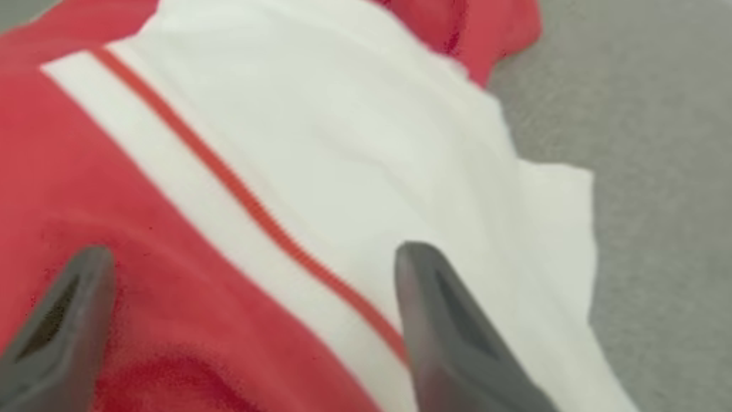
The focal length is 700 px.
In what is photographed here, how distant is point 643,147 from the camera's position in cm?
26.8

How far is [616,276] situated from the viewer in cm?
22.3

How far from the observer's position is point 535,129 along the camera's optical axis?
25.5cm

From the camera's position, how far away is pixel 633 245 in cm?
23.4

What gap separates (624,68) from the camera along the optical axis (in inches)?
11.75

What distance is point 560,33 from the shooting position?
30.0 cm

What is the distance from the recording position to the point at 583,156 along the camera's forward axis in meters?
0.253

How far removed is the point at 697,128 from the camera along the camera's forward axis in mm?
288

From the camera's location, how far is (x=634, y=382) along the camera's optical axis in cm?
20.0

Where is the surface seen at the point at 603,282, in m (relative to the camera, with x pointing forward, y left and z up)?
(0.219, -0.070, -0.023)
